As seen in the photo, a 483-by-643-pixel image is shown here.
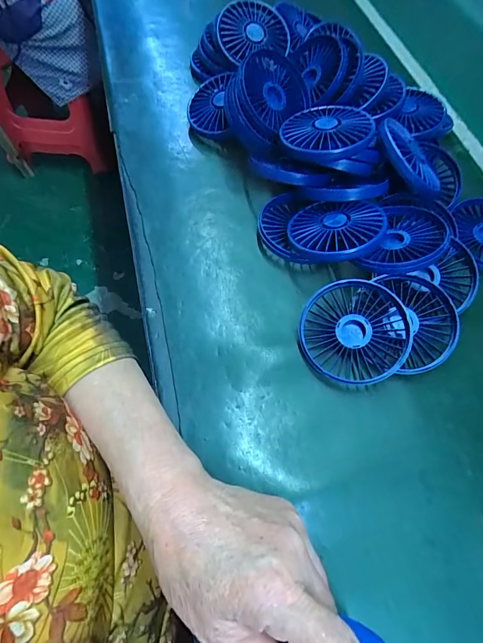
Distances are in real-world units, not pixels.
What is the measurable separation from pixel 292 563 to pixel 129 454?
0.104 metres

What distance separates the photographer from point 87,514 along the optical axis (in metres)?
0.207

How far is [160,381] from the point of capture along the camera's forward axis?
305 millimetres

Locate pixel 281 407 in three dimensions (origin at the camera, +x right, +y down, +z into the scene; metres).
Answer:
(0.032, 0.070, 0.297)

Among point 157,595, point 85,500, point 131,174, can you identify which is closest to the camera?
point 85,500

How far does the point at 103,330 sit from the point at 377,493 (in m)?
0.238

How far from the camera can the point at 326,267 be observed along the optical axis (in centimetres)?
35.6

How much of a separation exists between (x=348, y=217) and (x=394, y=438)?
19.4cm

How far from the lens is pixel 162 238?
369 millimetres

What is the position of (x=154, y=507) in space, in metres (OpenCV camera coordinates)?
(-0.047, 0.100, 0.197)

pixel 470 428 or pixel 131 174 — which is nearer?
pixel 470 428

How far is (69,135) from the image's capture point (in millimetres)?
1169

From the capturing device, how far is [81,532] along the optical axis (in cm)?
20.0

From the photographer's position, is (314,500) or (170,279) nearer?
(314,500)

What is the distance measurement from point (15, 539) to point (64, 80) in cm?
119.8

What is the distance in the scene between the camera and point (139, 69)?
0.480m

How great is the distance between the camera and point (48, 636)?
0.580ft

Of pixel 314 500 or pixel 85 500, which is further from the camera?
pixel 314 500

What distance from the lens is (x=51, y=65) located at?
973 mm

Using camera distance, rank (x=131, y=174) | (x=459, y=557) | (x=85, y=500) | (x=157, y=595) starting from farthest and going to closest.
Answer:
(x=131, y=174) → (x=157, y=595) → (x=459, y=557) → (x=85, y=500)

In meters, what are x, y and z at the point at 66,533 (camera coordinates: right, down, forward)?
(-0.091, 0.110, 0.192)

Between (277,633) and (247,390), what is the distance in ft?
0.531

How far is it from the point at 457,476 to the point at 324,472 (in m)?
0.101
